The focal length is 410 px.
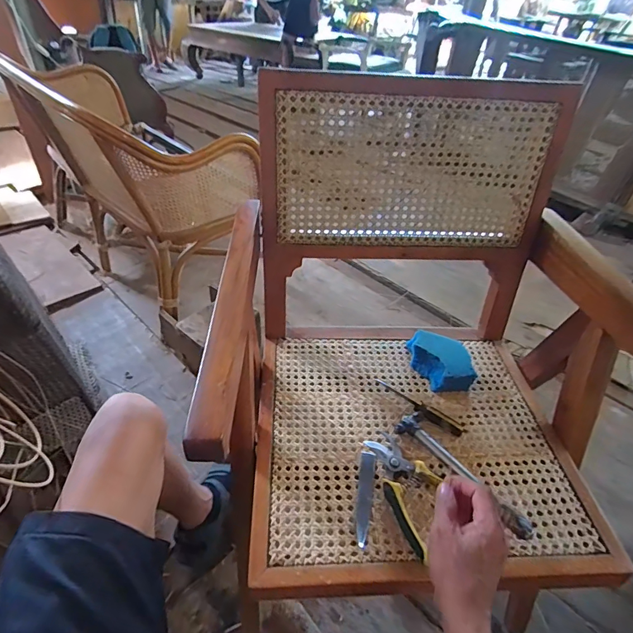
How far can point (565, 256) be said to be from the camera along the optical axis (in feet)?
2.286

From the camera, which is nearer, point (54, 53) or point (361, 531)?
point (361, 531)

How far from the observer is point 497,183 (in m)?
0.704

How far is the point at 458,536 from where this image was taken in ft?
1.367

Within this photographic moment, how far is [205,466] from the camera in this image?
3.572ft

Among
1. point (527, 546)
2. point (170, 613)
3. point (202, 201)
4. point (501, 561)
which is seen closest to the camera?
point (501, 561)

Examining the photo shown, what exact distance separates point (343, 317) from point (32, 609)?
4.033 ft

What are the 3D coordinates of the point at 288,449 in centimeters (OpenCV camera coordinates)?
(-4.4, 21.2, 65.0)

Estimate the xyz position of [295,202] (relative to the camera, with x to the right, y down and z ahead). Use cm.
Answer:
(-3.6, -19.5, 70.1)

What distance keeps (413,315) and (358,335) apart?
79.5 cm

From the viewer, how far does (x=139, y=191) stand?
1146 millimetres

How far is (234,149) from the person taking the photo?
1.184 metres

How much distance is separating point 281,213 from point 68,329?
3.767 feet

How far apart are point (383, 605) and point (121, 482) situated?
66.0 cm

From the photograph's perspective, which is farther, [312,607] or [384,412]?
[312,607]

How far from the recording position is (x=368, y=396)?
2.423ft

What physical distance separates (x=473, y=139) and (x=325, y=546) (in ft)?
2.146

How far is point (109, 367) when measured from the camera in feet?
4.430

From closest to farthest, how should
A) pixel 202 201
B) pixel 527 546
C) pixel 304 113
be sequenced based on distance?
pixel 527 546
pixel 304 113
pixel 202 201

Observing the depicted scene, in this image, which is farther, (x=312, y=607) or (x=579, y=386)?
(x=312, y=607)

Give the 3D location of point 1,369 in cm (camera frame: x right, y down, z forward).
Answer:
(-61.7, 10.4, 80.0)

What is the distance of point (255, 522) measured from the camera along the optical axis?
22.06 inches

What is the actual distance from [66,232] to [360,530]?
2.029 metres
